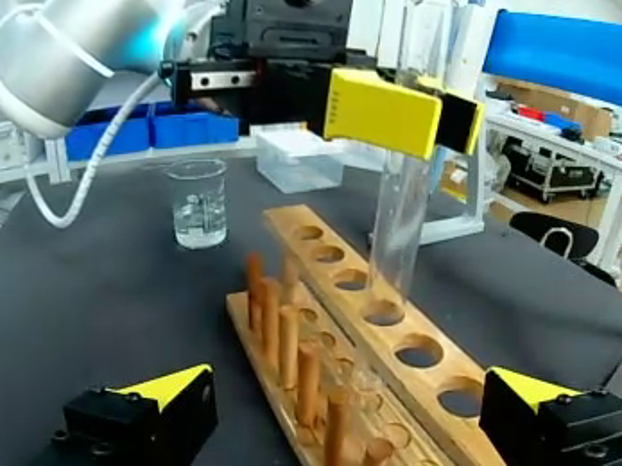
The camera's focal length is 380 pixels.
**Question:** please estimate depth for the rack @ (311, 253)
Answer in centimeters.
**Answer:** ~22.7 centimeters.

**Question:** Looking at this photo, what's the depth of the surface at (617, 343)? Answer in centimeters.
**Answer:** ~25.3 centimeters.

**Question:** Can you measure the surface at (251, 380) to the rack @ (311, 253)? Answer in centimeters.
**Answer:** ~9.7 centimeters.

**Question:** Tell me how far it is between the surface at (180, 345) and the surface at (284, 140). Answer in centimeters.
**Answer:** ~37.6 centimeters.

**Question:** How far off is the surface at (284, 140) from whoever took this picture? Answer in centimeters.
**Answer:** ~56.2 centimeters.

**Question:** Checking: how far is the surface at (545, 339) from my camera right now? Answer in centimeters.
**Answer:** ~26.9 centimeters.

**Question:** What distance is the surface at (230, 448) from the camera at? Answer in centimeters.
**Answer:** ~19.0 centimeters.

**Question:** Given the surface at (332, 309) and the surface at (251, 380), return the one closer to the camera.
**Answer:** The surface at (332, 309).

